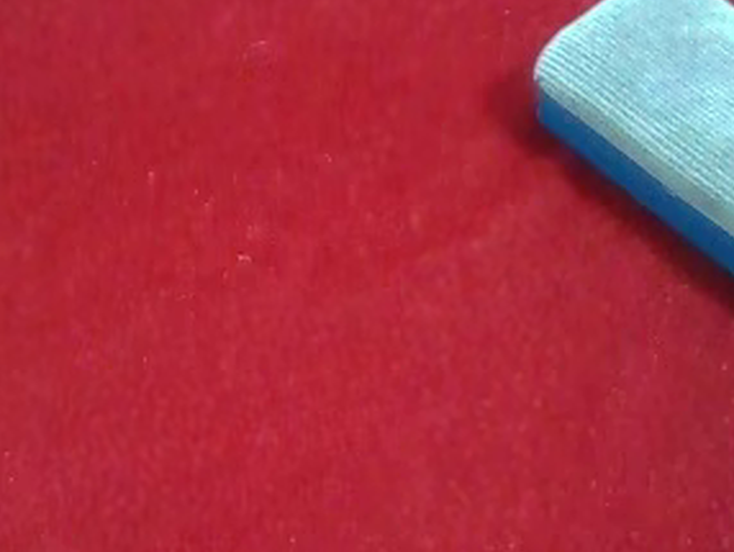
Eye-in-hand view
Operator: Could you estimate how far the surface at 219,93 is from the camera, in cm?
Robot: 47.4 cm.
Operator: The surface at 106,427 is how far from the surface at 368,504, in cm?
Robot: 7.3 cm.
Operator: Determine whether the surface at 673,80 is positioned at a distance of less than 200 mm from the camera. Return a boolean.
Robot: False
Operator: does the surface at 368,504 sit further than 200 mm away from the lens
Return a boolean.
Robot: True
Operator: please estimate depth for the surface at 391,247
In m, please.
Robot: 0.439 m.
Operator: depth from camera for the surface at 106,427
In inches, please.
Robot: 16.1 in.
